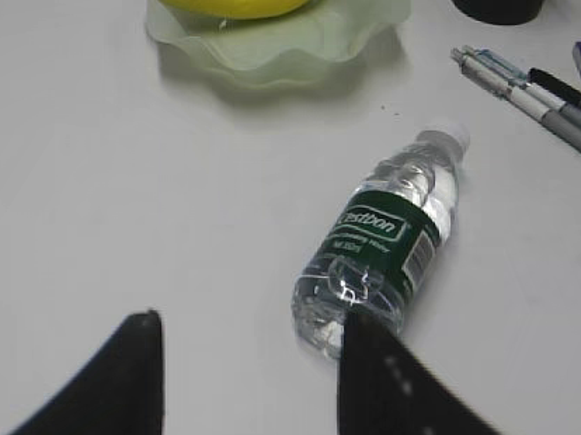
The camera depth at the surface at (14, 341) is 38.4 centimeters.
From the viewpoint of this photo, the surface at (11, 82) is 52.1 centimeters away.
Looking through the camera, the surface at (265, 361) is about 38.9 centimeters away.
The surface at (372, 413) has a depth from the camera of 9.7 centimeters.
Measured in 3D, the distance from the surface at (265, 361) to the surface at (372, 413) is 29.8 centimeters.
